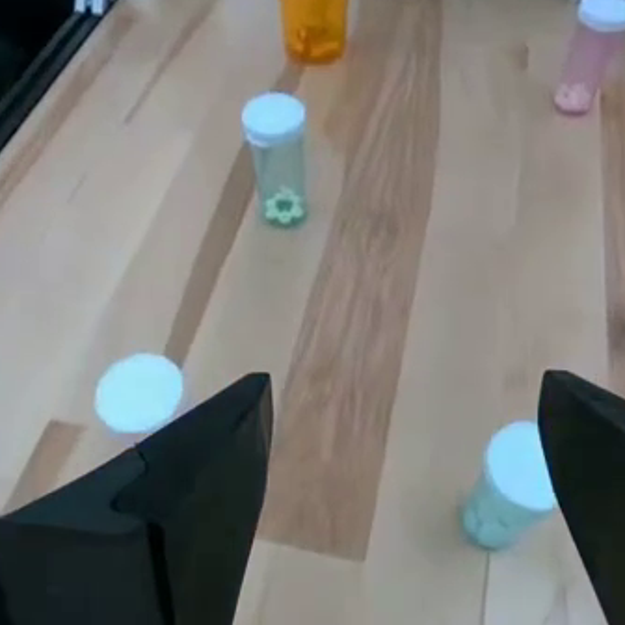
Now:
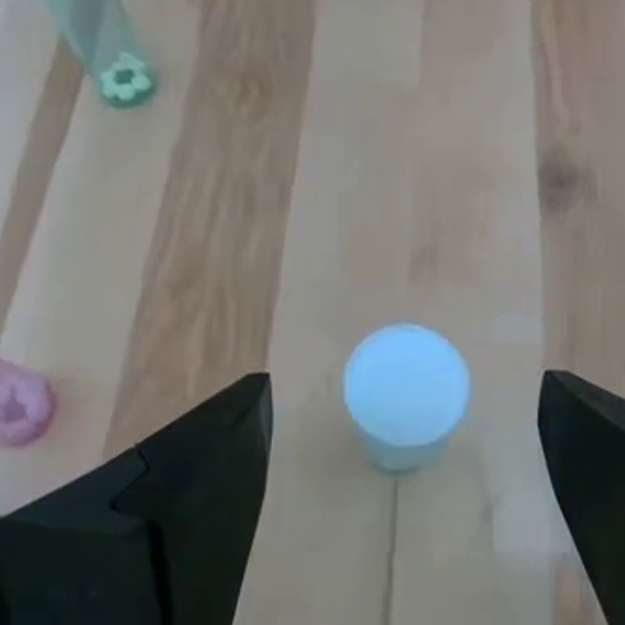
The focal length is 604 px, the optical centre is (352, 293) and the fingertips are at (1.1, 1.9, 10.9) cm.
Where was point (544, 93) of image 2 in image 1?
[612, 258]
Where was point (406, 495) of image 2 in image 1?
[496, 568]
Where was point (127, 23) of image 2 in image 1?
[302, 169]
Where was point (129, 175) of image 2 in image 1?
[282, 281]
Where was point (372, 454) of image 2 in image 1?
[470, 531]
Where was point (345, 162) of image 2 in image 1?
[454, 295]
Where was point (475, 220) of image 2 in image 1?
[556, 353]
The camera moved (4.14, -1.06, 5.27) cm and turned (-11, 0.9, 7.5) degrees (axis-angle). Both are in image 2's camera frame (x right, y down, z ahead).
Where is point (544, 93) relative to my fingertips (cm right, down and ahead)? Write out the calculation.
In image 1: (612, 258)
Lens distortion: small
With the camera's turn undone = (612, 258) rotated by (11, -0.9, -7.5) degrees = (595, 105)
Parallax in x = 595 - 544 = 51 px
Pixels from centre = 595 - 352 = 243 px
Depth = (focal length * move right - pixels from centre * move ahead) / parallax = (604 * 4.14 - 243 * 5.27) / 51 = (2500.56 - 1280.61) / 51 = 1219.95 / 51 = 23.9 cm
Right of the camera = (x - centre x) * depth / focal length = (544 - 352) * 23.9 / 604 = 7.6 cm
Down from the camera = (y - centre y) * depth / focal length = (93 - 293) * 23.9 / 604 = -7.9 cm
From the fingertips = (right, down, depth) - fingertips = (7.6, -7.9, 23.9) - (1.1, 1.9, 10.9) = (6.5, -9.8, 13.0) cm
Between the fingers? no
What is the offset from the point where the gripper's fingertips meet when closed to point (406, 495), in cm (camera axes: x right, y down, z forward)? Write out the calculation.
In image 1: (496, 568)
Lens distortion: small
With the camera's turn undone = (496, 568) rotated by (11, -0.9, -7.5) degrees = (503, 419)
Parallax in x = 503 - 406 = 97 px
Pixels from centre = 503 - 352 = 151 px
Depth = (focal length * move right - pixels from centre * move ahead) / parallax = (604 * 4.14 - 151 * 5.27) / 97 = (2500.56 - 795.77) / 97 = 1704.79 / 97 = 17.6 cm
Right of the camera = (x - centre x) * depth / focal length = (406 - 352) * 17.6 / 604 = 1.6 cm
Down from the camera = (y - centre y) * depth / focal length = (495 - 293) * 17.6 / 604 = 5.9 cm
From the fingertips = (right, down, depth) - fingertips = (1.6, 5.9, 17.6) - (1.1, 1.9, 10.9) = (0.5, 4.0, 6.7) cm
Between the fingers? no
